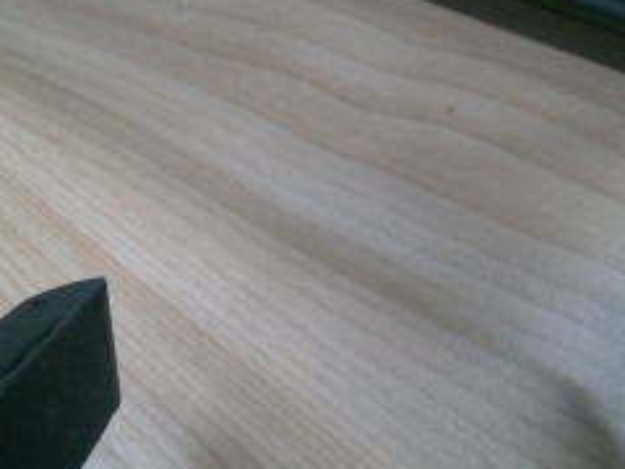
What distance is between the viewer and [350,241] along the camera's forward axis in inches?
5.65

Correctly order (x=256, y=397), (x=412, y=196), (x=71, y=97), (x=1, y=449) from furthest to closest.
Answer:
(x=71, y=97)
(x=412, y=196)
(x=256, y=397)
(x=1, y=449)

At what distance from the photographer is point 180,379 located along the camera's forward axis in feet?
0.432

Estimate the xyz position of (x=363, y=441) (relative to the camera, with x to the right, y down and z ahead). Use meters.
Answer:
(0.011, 0.045, 0.120)

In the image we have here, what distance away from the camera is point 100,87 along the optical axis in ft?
0.594

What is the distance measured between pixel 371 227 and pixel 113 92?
3.72 inches

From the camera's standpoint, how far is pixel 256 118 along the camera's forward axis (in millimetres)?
167

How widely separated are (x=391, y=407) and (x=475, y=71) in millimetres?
100

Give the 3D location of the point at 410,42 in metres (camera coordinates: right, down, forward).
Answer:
(0.030, -0.058, 0.174)

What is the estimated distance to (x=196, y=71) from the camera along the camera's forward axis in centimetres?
17.9

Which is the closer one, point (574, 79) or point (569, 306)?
point (569, 306)

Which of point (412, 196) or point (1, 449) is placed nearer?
point (1, 449)

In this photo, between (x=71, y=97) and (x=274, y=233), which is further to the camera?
(x=71, y=97)

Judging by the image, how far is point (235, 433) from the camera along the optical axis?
0.407ft

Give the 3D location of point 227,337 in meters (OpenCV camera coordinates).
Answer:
(-0.020, 0.025, 0.135)

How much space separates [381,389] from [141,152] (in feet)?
0.316

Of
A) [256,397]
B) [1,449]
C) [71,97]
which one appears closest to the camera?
[1,449]

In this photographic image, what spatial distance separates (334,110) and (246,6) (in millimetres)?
56

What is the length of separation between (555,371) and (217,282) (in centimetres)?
8.2

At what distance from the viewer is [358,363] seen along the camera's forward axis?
0.128 metres

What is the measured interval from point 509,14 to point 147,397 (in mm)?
152

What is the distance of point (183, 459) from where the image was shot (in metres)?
0.123

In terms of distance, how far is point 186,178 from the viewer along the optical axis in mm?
159
